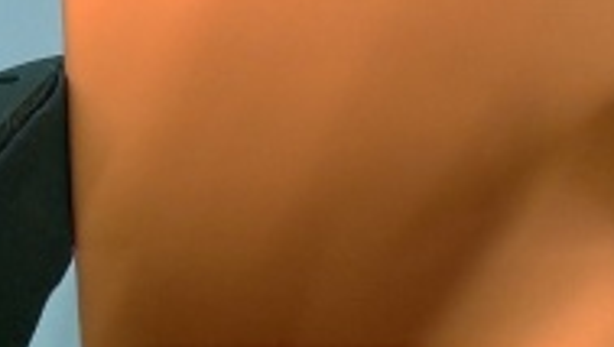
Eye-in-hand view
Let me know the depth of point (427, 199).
88mm.
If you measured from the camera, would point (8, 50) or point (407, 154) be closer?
Point (407, 154).
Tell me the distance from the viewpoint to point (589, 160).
88mm.
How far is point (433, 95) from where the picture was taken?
85mm.
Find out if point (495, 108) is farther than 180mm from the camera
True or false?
False.
